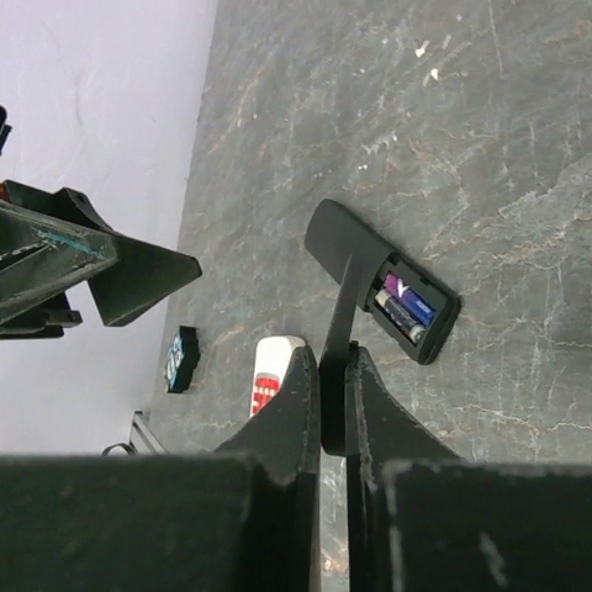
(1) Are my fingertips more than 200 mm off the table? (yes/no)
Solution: No
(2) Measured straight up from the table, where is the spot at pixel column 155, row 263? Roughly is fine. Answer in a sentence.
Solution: Its height is 105 mm.
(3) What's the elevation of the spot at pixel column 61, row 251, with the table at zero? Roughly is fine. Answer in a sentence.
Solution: It's 163 mm up.
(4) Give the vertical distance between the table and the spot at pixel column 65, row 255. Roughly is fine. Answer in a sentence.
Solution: It's 161 mm up.
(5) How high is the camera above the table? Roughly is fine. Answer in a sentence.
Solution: The camera is at 179 mm.
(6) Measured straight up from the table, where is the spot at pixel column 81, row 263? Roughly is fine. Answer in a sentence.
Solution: It's 154 mm up.
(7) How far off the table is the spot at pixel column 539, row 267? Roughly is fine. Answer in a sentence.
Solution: It's 0 mm up.
